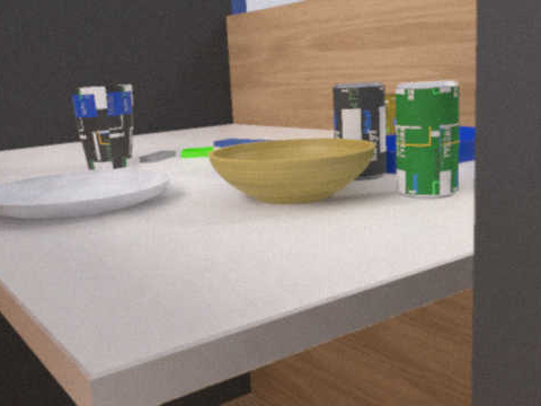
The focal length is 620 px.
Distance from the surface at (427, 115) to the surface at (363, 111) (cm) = 14.1
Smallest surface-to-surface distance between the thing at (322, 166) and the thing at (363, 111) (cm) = 1.7
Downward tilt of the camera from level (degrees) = 12
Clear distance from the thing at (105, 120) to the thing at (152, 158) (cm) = 1.6
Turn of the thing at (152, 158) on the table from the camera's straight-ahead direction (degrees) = 20
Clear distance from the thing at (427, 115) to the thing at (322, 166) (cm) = 2.2
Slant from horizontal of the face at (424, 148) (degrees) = 90
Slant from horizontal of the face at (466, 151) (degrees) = 90
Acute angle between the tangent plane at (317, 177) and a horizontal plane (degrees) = 53
